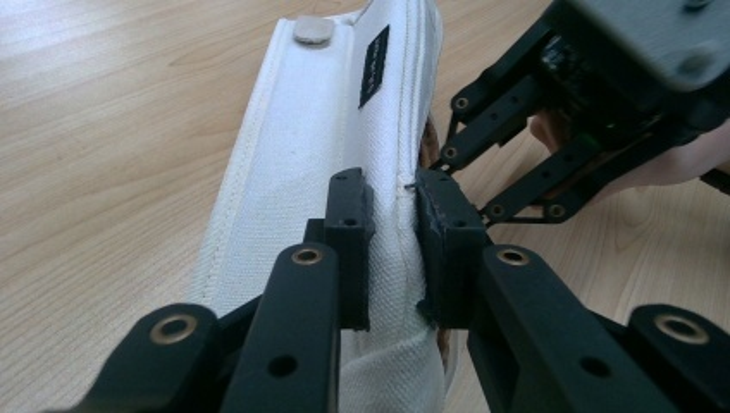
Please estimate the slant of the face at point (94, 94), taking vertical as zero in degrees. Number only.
90
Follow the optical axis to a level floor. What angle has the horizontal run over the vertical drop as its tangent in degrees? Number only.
35
